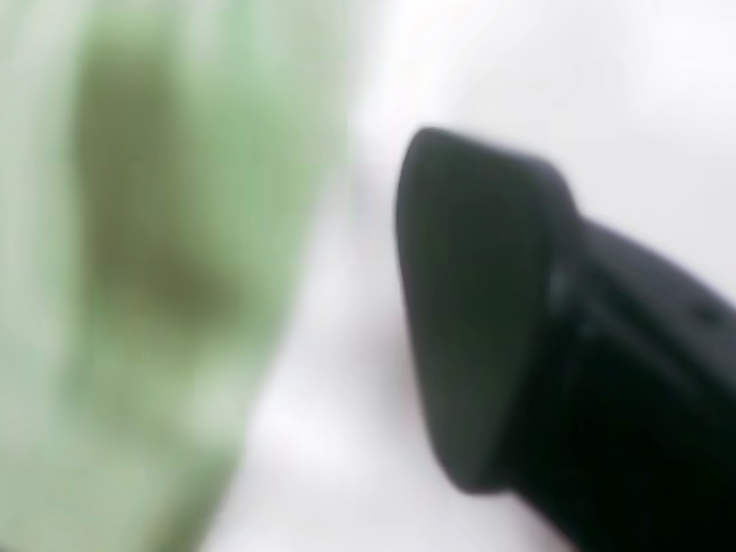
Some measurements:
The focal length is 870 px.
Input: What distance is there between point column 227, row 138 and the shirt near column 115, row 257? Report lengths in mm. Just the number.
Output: 33
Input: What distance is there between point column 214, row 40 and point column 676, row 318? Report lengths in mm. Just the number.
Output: 109
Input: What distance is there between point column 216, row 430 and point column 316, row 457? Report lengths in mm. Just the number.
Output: 20
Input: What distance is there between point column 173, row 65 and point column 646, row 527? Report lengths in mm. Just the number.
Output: 118
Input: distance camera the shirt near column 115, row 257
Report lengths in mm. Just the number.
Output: 167
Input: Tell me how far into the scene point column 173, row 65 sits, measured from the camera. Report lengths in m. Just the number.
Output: 0.161
